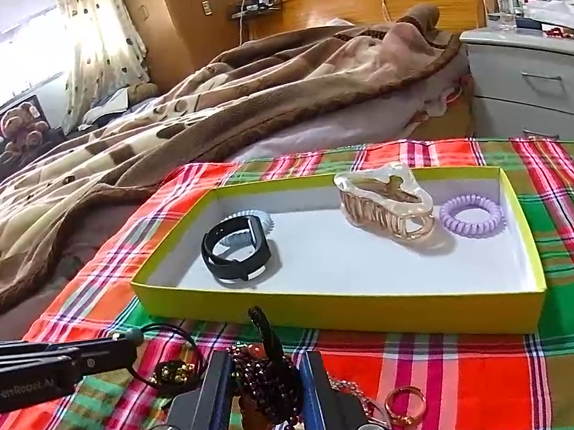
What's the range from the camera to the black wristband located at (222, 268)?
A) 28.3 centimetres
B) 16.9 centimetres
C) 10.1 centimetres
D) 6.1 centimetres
A) 28.3 centimetres
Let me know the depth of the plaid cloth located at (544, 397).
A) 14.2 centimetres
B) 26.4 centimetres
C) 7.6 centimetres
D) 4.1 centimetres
A) 14.2 centimetres
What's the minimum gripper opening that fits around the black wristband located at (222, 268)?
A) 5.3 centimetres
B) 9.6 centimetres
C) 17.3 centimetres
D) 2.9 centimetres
A) 5.3 centimetres
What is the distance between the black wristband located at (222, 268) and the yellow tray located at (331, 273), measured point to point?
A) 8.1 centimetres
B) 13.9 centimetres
A) 8.1 centimetres
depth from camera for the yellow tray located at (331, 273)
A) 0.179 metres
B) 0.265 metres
B) 0.265 metres
